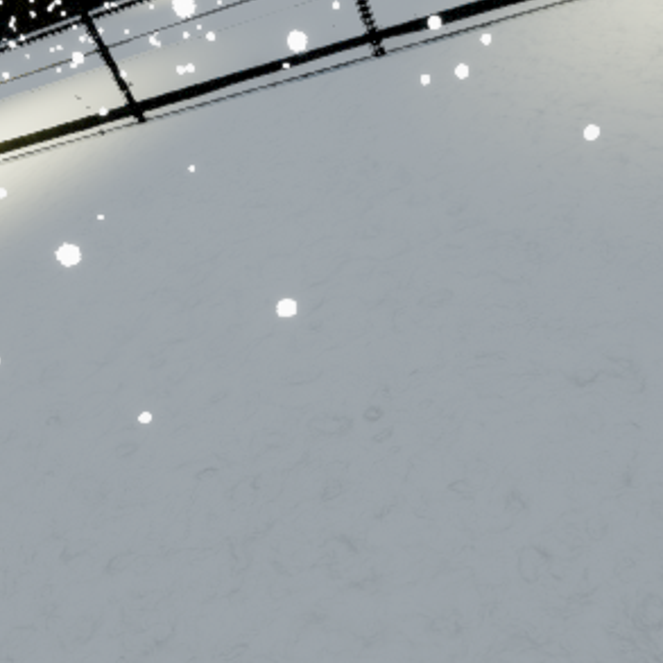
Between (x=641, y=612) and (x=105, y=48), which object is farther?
(x=105, y=48)

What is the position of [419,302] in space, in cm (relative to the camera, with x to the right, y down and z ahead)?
(72, -22, 570)

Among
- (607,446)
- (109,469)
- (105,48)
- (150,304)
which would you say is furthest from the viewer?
(105,48)

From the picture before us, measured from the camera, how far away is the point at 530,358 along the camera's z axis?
4.65 metres

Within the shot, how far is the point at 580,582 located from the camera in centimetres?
326

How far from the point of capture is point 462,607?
339 cm

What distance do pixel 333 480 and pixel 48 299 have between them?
5512 mm

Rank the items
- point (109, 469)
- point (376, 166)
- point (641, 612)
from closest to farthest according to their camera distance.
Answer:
point (641, 612), point (109, 469), point (376, 166)

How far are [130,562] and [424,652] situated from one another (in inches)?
82.3

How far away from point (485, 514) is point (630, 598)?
873mm

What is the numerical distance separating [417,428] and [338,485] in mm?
612

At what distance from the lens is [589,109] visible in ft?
24.6

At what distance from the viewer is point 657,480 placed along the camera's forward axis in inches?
139

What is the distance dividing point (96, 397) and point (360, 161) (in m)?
4.17

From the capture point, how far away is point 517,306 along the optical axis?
5.16 m

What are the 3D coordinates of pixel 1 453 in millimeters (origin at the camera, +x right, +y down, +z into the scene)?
(-2704, 1028, 6240)

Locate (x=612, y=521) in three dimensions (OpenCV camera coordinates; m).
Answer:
(1.40, 0.94, 3.44)

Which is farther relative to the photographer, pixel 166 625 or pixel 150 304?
pixel 150 304

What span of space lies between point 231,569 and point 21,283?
6543 millimetres

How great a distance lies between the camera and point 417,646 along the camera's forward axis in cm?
333

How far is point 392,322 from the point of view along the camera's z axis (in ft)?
18.4

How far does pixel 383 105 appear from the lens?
10.1m

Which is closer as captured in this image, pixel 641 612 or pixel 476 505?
pixel 641 612
